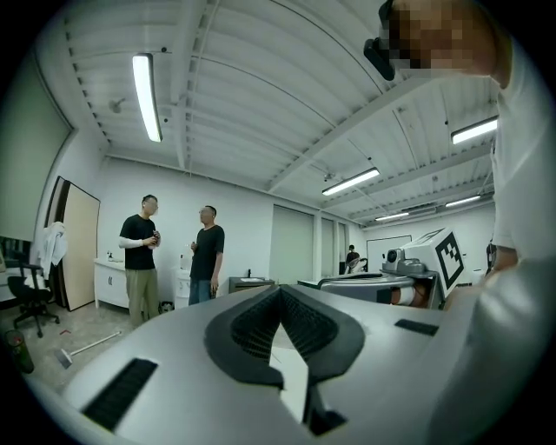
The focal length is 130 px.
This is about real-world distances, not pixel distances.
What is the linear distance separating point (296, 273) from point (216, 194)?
2982 millimetres

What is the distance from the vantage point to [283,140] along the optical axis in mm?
1884

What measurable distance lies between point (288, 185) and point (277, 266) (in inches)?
83.48

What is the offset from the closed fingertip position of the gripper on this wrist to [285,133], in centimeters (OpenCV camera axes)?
(8.9, -137.5, 163.6)

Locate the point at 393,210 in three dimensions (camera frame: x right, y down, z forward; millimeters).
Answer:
(4032, -378, 3763)

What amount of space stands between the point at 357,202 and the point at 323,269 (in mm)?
2535

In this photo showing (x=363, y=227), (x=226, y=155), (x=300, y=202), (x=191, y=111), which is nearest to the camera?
(x=191, y=111)

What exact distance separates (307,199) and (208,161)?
2.835m

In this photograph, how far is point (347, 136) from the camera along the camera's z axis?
4.681 feet

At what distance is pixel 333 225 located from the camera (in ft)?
16.021

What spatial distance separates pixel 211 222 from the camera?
1.650 meters

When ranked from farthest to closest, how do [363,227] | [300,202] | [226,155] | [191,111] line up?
1. [363,227]
2. [300,202]
3. [226,155]
4. [191,111]

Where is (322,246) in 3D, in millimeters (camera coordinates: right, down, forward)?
(1522, 869, 4379)

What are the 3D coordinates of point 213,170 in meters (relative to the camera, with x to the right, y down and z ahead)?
(-1.439, -1.113, 2.594)

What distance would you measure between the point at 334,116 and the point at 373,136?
74.3 cm

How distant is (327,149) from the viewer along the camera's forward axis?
1.719m

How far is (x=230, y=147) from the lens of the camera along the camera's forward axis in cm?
205.0

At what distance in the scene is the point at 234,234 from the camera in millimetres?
2812

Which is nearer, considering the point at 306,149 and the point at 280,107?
the point at 280,107

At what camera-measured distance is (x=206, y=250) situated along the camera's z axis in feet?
4.777

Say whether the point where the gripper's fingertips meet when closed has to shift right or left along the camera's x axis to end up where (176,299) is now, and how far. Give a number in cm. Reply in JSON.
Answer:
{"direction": "left", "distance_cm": 171.5}

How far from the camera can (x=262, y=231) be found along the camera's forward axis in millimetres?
3167

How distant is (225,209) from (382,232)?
246.17 inches

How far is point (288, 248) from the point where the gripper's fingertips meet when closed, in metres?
3.588

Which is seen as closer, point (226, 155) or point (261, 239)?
point (226, 155)

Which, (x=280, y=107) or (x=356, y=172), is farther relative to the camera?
(x=356, y=172)

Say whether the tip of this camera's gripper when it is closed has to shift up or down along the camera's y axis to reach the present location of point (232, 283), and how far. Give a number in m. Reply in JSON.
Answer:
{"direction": "down", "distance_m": 1.131}
